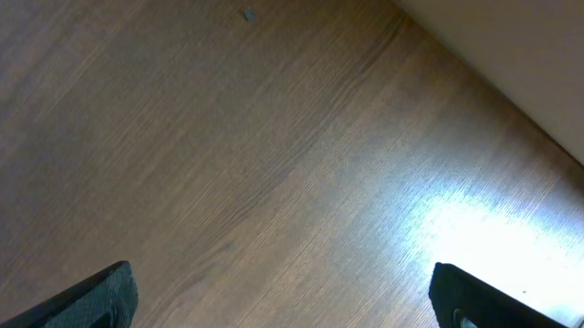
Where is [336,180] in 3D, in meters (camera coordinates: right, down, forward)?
(0.057, 0.021, 0.398)

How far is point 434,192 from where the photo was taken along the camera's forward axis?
0.410 m

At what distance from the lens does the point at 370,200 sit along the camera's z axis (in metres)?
0.402

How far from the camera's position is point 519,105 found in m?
0.411

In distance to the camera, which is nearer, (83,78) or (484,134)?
(83,78)

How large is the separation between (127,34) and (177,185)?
7.81 inches

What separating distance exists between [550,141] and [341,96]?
0.295m

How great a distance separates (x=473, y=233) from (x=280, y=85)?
1.054 ft

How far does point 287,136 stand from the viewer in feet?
1.291

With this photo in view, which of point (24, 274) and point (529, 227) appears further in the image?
point (529, 227)

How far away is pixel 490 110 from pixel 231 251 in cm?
38.8

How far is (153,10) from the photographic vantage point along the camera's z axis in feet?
1.247

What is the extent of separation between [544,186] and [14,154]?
2.242ft

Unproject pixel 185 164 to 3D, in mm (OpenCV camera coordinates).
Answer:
(-133, 1, 382)

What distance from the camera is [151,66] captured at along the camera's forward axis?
0.379 meters

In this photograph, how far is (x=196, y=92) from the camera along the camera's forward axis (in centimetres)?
38.4

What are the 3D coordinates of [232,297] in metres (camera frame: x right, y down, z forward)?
(-0.074, 0.167, 0.385)

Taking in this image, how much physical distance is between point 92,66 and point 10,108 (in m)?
0.110

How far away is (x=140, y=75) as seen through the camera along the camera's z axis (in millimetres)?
378

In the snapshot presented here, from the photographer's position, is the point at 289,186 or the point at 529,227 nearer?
the point at 289,186

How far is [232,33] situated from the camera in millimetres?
389
